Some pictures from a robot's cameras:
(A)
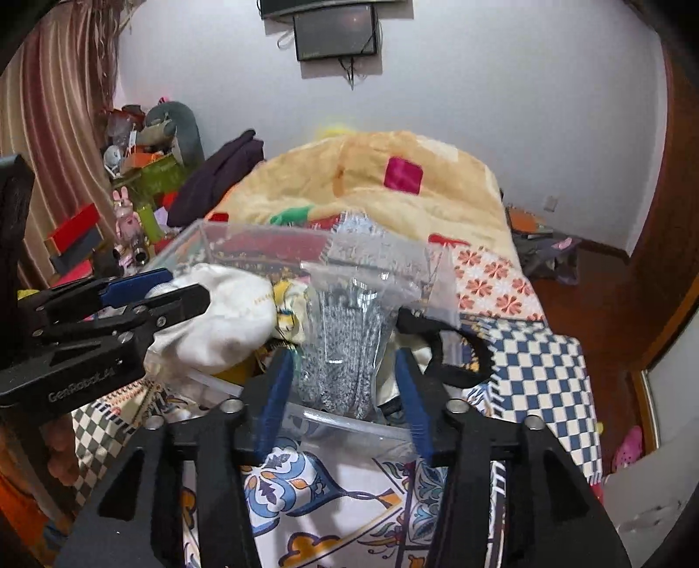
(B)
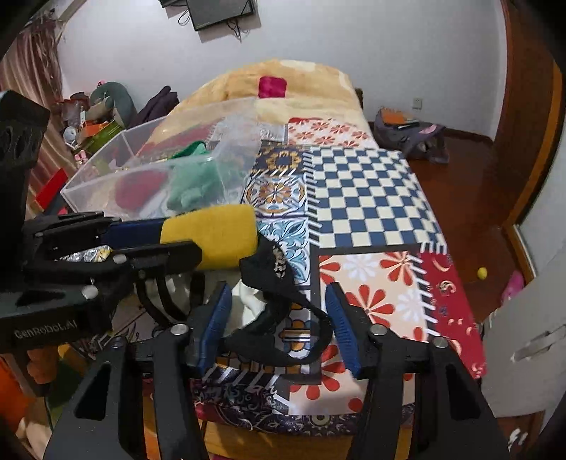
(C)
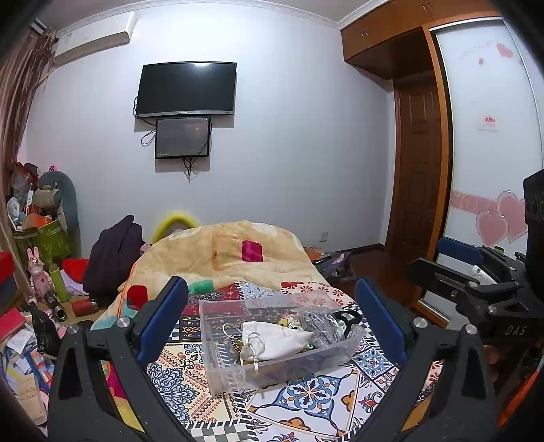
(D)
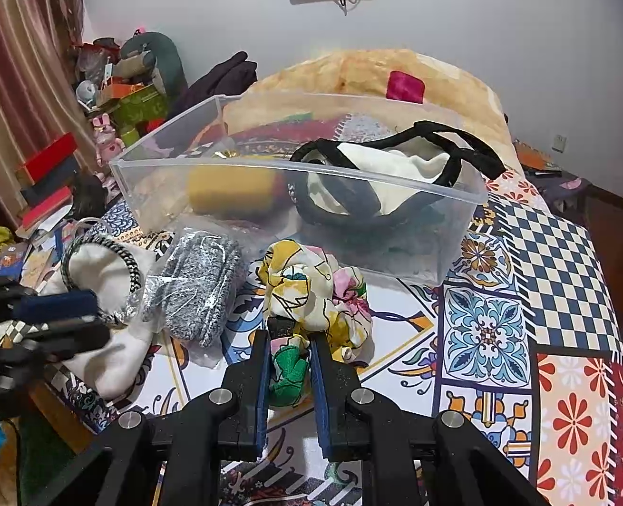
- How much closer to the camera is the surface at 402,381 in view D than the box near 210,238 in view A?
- 12.9 cm
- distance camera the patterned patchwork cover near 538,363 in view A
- 20.5 cm
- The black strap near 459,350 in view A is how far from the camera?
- 13.8 cm
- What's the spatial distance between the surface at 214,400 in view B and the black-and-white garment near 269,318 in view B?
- 6.7 cm
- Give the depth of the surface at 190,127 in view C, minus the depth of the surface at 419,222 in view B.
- 109.1 cm
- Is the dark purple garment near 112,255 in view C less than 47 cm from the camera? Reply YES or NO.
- NO
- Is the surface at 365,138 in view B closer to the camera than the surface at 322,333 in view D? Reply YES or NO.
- NO
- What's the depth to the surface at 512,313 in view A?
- 31.7 cm
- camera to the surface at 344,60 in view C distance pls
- 154.9 cm
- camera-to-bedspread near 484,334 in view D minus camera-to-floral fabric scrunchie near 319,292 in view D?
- 3.8 cm
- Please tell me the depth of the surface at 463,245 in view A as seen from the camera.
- 44.9 cm
